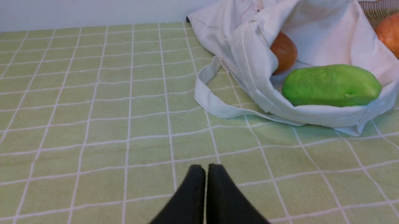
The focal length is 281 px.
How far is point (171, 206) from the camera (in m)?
0.082
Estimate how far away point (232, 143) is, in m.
0.308
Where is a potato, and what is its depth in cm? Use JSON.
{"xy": [284, 51], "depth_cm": 37.0}
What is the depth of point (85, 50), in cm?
45.6
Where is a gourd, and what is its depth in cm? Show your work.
Position in the image: (331, 85)
Edge pixels: (282, 85), (381, 85)
Size in pixels = 381 - 282 = 99 px
True size: about 10.8 cm
Depth = focal length * true size / size in pixels = 281 * 10.8 / 99 = 30.7 cm
